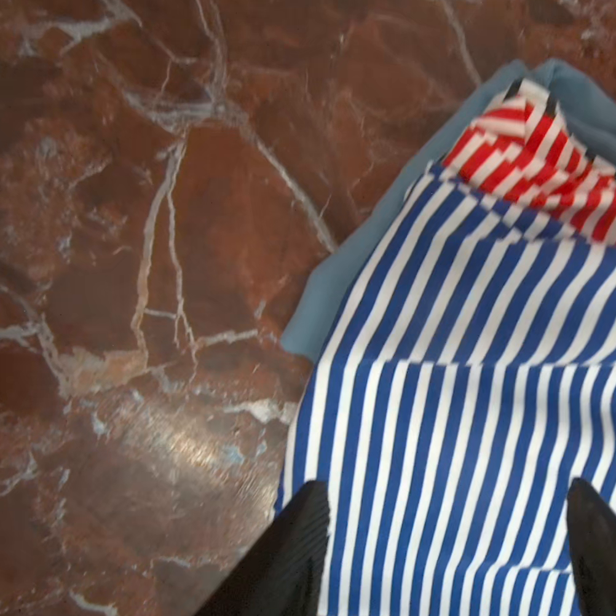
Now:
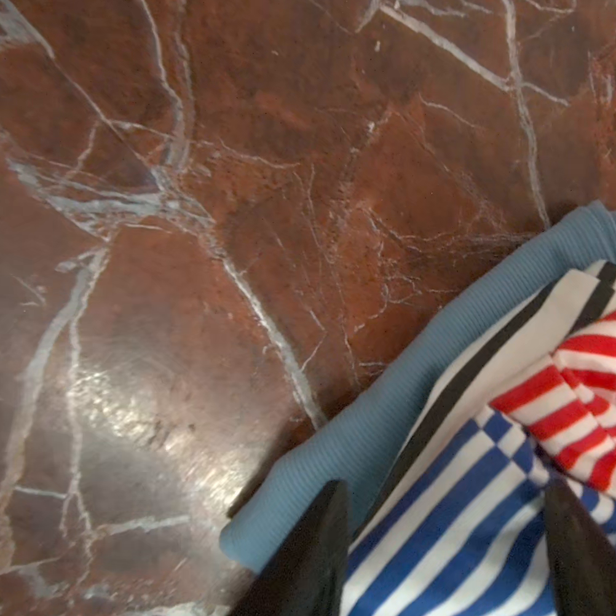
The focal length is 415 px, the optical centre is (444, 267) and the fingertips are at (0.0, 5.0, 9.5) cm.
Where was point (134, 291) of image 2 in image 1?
[204, 169]
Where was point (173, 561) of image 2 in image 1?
[250, 366]
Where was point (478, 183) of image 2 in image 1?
[425, 68]
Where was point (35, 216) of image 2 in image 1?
[141, 125]
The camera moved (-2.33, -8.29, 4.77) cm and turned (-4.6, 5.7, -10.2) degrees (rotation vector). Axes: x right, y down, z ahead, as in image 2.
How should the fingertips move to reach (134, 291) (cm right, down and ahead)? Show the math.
Match in image 1: (204, 169)
Lens distortion: small
With the camera's turn undone = (204, 169) rotated by (4.6, -5.7, 10.2) degrees = (165, 76)
Parallax in y = 76 - 291 = -215 px
Pixels from centre = 76 - 267 = -191 px
Depth = (focal length * move down - pixels from centre * move ahead) / parallax = (415 * (-8.29) - (-191) * 4.77) / (-215) = (-3440.35 - (-911.07)) / (-215) = -2529.28 / (-215) = 11.8 cm
Right of the camera = (x - centre x) * depth / focal length = (134 - 444) * 11.8 / 415 = -8.8 cm
Down from the camera = (y - centre y) * depth / focal length = (291 - 267) * 11.8 / 415 = 0.7 cm
Offset = (right, down, depth) - fingertips = (-8.8, 0.7, 11.8) - (0.0, 5.0, 9.5) = (-8.8, -4.3, 2.3) cm
Between the fingers? no
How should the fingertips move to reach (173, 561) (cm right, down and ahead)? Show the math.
Match in image 1: (250, 366)
Lens distortion: small
With the camera's turn undone = (250, 366) rotated by (4.6, -5.7, 10.2) degrees = (188, 295)
Parallax in y = 295 - 561 = -266 px
Pixels from centre = 295 - 267 = 28 px
Depth = (focal length * move down - pixels from centre * move ahead) / parallax = (415 * (-8.29) - 28 * 4.77) / (-266) = (-3440.35 - 133.56) / (-266) = -3573.91 / (-266) = 13.4 cm
Right of the camera: about -8.8 cm
Down from the camera: about 8.9 cm
Offset = (right, down, depth) - fingertips = (-8.8, 8.9, 13.4) - (0.0, 5.0, 9.5) = (-8.8, 3.9, 3.9) cm
Between the fingers? no
